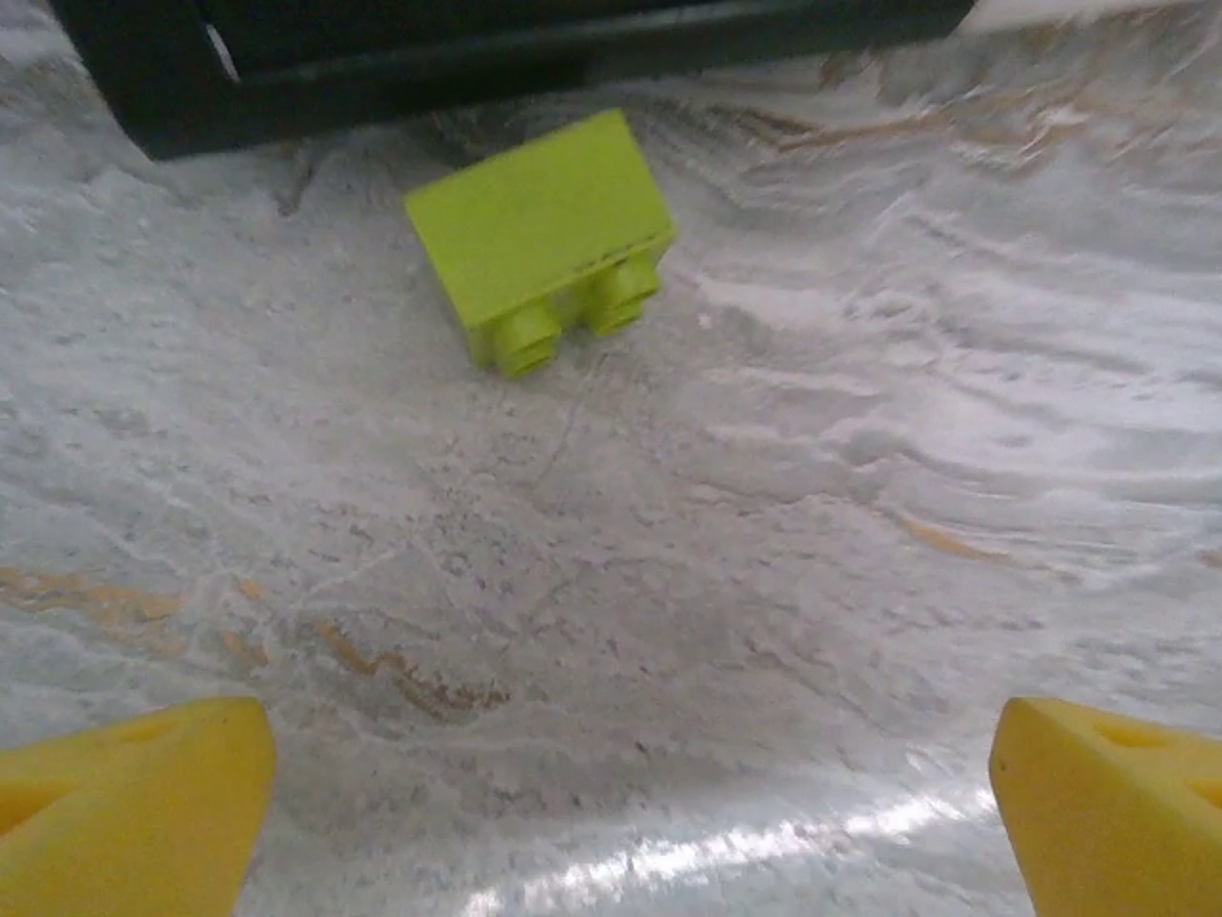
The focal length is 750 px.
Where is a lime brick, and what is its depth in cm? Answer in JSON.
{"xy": [545, 239], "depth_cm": 9.8}
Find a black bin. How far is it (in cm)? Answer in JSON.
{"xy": [380, 85], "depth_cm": 10.0}
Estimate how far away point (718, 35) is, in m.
0.106
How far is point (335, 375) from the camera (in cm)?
12.4
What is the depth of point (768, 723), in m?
0.131
